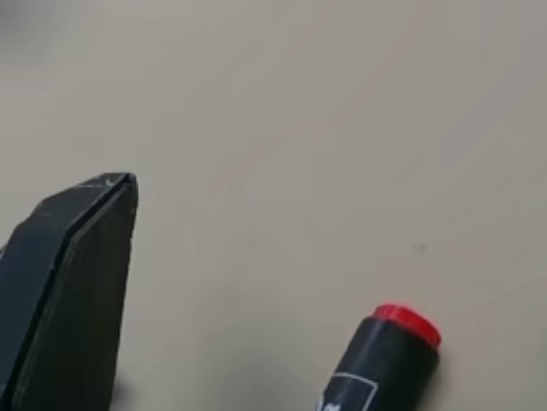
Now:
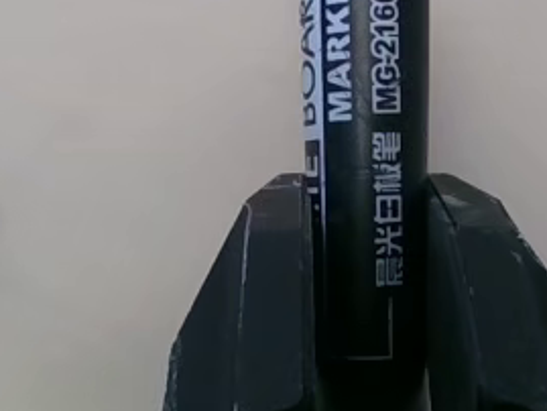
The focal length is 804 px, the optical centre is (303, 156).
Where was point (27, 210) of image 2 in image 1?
[164, 408]
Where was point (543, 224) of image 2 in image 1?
out of view
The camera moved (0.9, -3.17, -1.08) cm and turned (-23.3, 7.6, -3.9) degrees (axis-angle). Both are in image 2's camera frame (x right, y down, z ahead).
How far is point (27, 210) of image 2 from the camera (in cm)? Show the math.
Same point in image 1: (164, 408)
Lens distortion: small
Corrected for the turn = (164, 408) rotated by (23.3, -7.6, 3.9) degrees = (52, 62)
Shift in y = 62 - 210 = -148 px
Pixels from centre = 62 - 156 = -94 px
Depth = (focal length * move down - pixels from centre * move ahead) / shift = (804 * (-3.17) - (-94) * (-1.08)) / (-148) = (-2548.68 - 101.52) / (-148) = -2650.2 / (-148) = 17.9 cm
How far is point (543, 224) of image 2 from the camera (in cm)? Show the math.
Same point in image 1: out of view, so can't triangulate
Depth by eye ~ 21.2 cm
